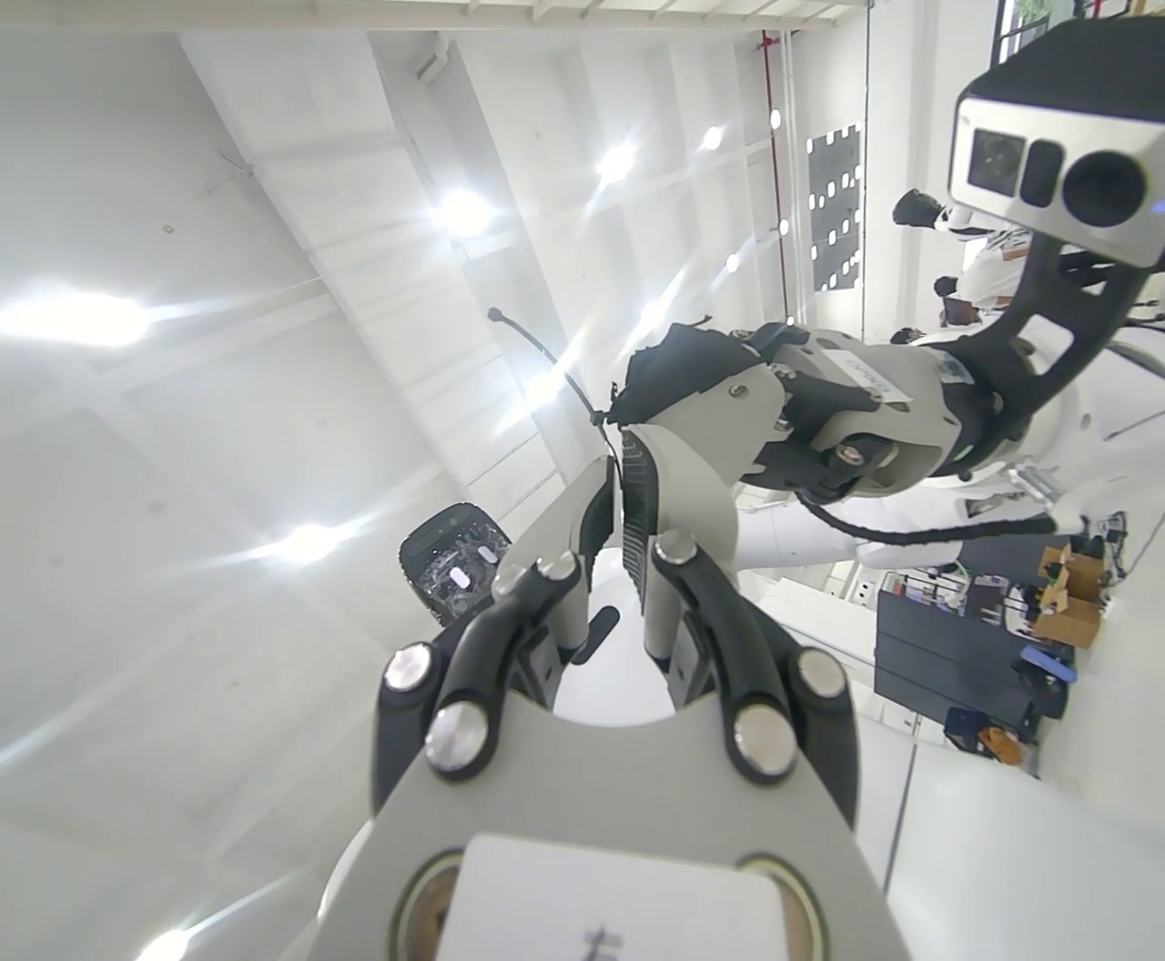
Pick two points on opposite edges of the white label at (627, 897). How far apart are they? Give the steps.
True span ~ 3.8 cm
Edge pixels: (454, 897), (779, 897)
Span in the image = 779 - 454 = 325 px
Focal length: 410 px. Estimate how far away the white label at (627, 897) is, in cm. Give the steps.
Depth = focal length * true span / span in the image = 410 * 3.8 / 325 = 4.8 cm
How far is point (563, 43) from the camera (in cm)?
287.1
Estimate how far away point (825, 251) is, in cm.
601.4
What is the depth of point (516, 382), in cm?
307.5
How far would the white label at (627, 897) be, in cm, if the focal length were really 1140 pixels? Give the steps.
Depth = focal length * true span / span in the image = 1140 * 3.8 / 325 = 13.3 cm
